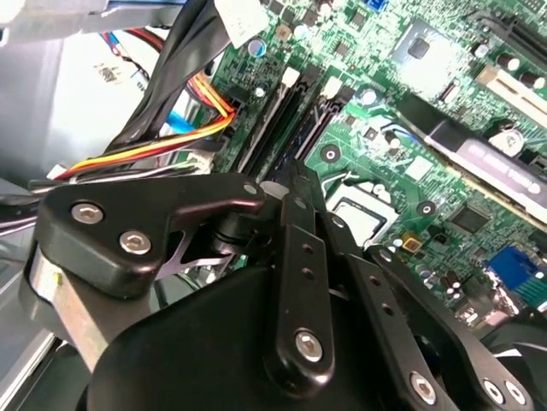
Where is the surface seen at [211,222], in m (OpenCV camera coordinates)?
(-0.020, 0.006, 0.112)

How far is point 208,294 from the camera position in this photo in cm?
7.5

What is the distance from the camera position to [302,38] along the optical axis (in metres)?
0.172

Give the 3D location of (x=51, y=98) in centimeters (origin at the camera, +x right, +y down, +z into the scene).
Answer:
(-14.0, -6.6, 21.2)

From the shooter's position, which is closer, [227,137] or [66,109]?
[227,137]

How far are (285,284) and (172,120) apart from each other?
0.363ft

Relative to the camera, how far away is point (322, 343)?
0.067 m

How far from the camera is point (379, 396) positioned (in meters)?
0.068

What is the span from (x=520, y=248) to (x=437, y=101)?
0.413 feet

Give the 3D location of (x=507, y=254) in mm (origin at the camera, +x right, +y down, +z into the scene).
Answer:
(160, 35, 228)

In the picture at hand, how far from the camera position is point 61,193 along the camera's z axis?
76mm

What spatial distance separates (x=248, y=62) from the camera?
179 mm

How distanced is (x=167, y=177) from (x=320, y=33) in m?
0.118

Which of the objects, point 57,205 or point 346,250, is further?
point 346,250

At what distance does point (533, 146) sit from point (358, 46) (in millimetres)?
119

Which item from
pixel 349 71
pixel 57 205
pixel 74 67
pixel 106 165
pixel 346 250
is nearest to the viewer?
pixel 57 205

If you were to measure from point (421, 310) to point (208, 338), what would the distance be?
70 mm

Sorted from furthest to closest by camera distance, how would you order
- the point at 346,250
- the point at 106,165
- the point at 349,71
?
1. the point at 349,71
2. the point at 106,165
3. the point at 346,250

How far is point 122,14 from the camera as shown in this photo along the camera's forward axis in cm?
9.3

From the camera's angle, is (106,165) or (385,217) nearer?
(106,165)

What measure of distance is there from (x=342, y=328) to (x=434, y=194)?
16.0 centimetres

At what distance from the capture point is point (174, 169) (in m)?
0.176

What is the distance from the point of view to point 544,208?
0.446 feet
